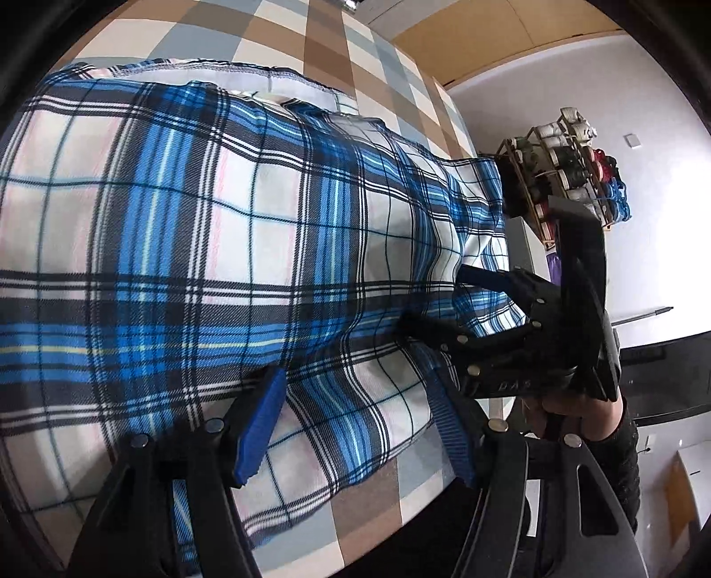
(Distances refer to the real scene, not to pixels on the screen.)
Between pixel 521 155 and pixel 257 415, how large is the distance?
1.638 meters

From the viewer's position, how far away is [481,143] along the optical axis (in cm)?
148.3

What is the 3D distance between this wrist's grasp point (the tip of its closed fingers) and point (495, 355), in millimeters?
81

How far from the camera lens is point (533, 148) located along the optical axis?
1093 mm

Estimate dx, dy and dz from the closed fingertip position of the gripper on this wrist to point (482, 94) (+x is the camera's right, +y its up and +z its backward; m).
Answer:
(0.938, 1.547, -1.283)

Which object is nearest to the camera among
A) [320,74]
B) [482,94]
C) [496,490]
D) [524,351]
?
[496,490]

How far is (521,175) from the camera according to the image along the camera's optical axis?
1.147 meters

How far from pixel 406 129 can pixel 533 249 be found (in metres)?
0.376

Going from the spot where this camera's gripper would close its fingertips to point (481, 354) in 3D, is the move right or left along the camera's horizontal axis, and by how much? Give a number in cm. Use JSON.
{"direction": "right", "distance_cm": 7.3}

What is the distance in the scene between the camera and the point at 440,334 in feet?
0.532

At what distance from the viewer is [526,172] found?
3.730 ft

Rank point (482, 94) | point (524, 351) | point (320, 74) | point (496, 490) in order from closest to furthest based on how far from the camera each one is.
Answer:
point (496, 490) < point (524, 351) < point (320, 74) < point (482, 94)

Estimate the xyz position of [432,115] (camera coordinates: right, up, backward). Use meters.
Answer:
(0.118, 0.281, -0.333)

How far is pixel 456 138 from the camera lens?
386 mm

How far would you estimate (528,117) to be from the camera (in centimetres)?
122.2

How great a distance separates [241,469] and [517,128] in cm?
202.4

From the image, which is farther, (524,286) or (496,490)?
(524,286)

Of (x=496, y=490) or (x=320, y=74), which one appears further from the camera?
(x=320, y=74)

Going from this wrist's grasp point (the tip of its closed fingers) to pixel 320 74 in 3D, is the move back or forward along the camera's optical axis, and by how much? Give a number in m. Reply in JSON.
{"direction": "forward", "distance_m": 0.048}

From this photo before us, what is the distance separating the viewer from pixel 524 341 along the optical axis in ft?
0.445

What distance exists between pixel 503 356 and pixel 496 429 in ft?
0.248

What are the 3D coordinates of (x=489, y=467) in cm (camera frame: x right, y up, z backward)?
(3.9, -4.7, -6.2)

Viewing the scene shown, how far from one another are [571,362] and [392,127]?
0.848 feet

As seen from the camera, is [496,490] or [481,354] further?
[481,354]

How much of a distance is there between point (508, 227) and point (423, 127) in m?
0.283

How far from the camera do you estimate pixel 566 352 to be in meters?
0.122

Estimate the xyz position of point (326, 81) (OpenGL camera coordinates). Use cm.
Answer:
(-2.4, 19.2, -18.2)
